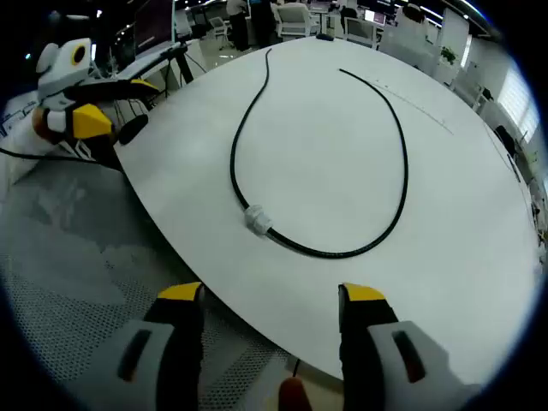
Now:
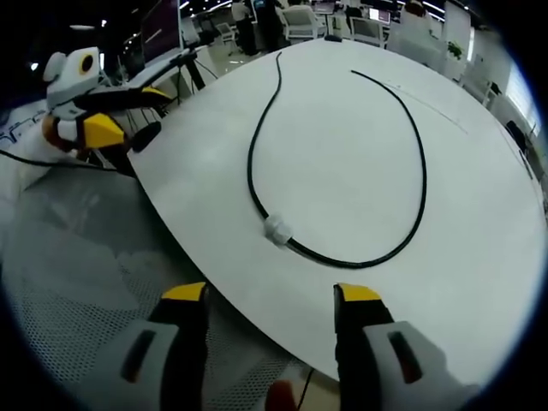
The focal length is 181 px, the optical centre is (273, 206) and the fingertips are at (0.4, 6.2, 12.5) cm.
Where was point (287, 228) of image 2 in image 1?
[266, 218]
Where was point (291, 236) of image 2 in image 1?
[271, 226]
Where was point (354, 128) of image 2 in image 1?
[338, 125]
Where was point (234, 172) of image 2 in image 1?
[218, 165]
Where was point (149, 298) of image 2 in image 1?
[135, 293]
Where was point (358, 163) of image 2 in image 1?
[340, 158]
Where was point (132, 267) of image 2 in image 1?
[117, 262]
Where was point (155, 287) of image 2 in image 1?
[141, 281]
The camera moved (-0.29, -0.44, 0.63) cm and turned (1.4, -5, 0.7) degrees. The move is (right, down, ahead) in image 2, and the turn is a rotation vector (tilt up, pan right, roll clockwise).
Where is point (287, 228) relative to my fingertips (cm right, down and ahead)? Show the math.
In image 1: (266, 218)
Lens distortion: small
With the camera's turn undone = (266, 218) rotated by (-1.4, 5, -0.7) degrees = (282, 222)
Parallax in y = 222 − 228 = -6 px, too small to triangulate
Depth by eye ≈ 18.7 cm
Right of the camera = (x − centre x) × depth ÷ focal length = (287 − 273) × 18.7 ÷ 181 = 1.4 cm
Down from the camera = (y − centre y) × depth ÷ focal length = (228 − 206) × 18.7 ÷ 181 = 2.3 cm
From the fingertips = (right, down, depth) − fingertips = (1.4, 2.3, 18.7) − (0.4, 6.2, 12.5) = (1.0, -3.9, 6.2) cm
Would the fingertips close on that exact spot? no
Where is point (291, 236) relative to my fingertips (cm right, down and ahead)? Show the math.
In image 1: (271, 226)
Lens distortion: small
With the camera's turn undone = (271, 226) rotated by (-1.4, 5, -0.7) degrees = (287, 230)
Parallax in y = 230 − 236 = -6 px, too small to triangulate
Depth by eye ≈ 18.7 cm
Right of the camera = (x − centre x) × depth ÷ focal length = (291 − 273) × 18.7 ÷ 181 = 1.9 cm
Down from the camera = (y − centre y) × depth ÷ focal length = (236 − 206) × 18.7 ÷ 181 = 3.1 cm
From the fingertips = (right, down, depth) − fingertips = (1.9, 3.1, 18.7) − (0.4, 6.2, 12.5) = (1.5, -3.1, 6.2) cm
Would the fingertips close on that exact spot? no
